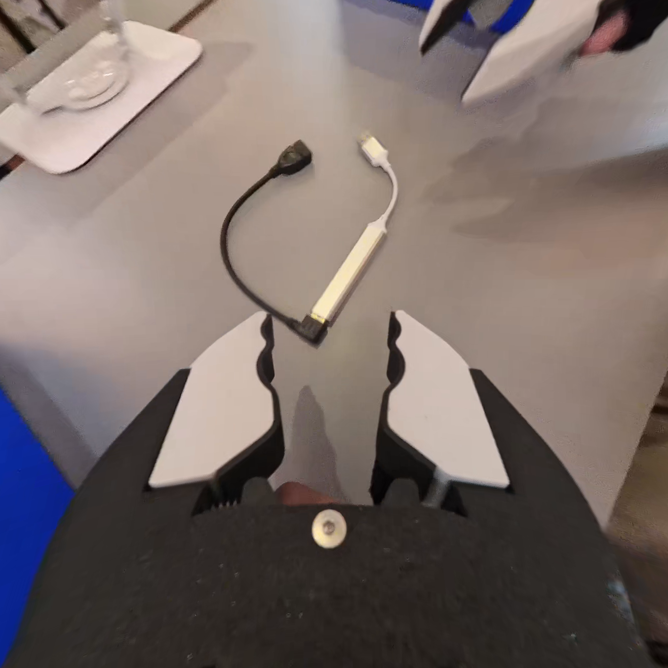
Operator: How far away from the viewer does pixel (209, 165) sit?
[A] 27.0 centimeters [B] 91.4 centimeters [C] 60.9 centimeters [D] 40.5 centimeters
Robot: [A]
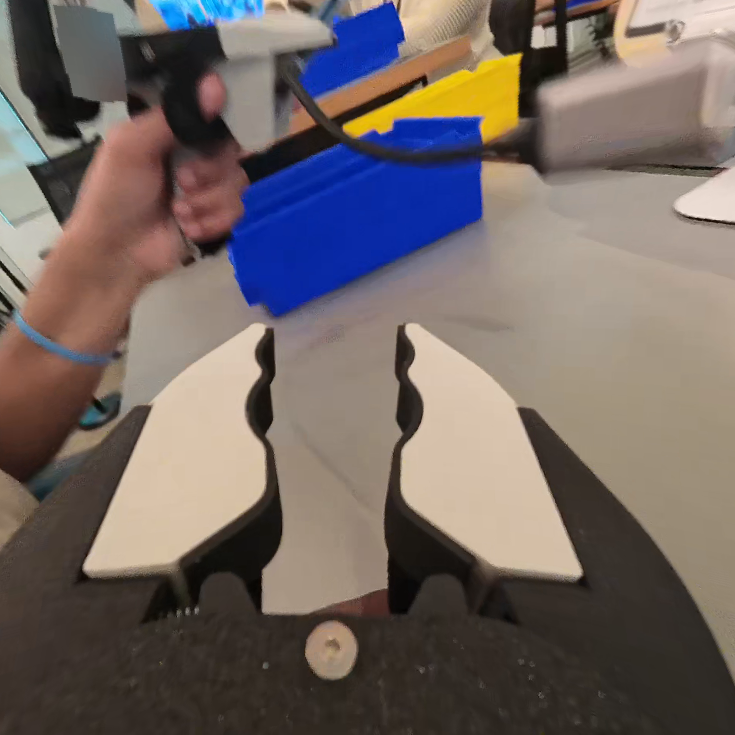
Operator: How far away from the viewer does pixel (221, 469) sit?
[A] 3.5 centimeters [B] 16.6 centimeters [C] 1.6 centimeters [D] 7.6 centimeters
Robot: [D]
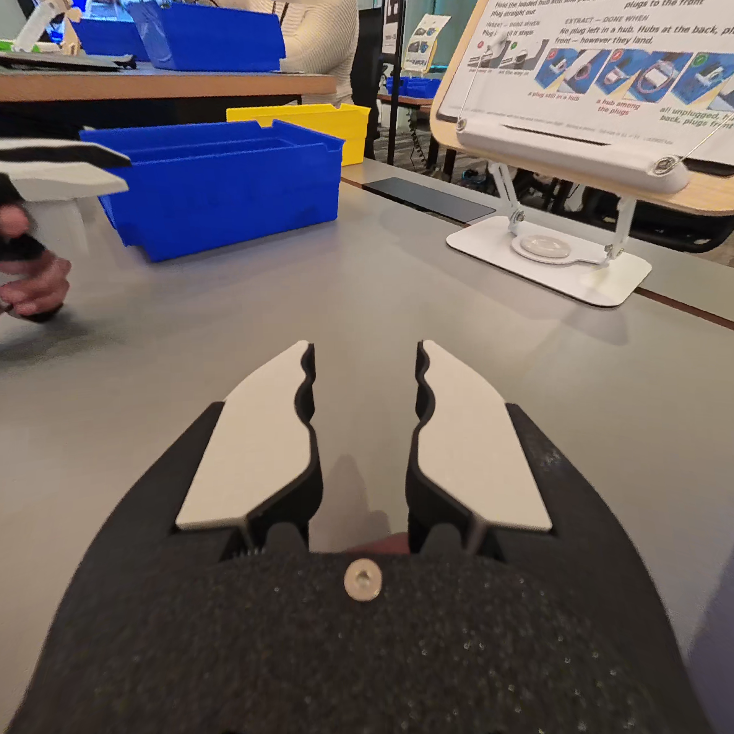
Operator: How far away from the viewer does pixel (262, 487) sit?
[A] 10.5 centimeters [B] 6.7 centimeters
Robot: [B]
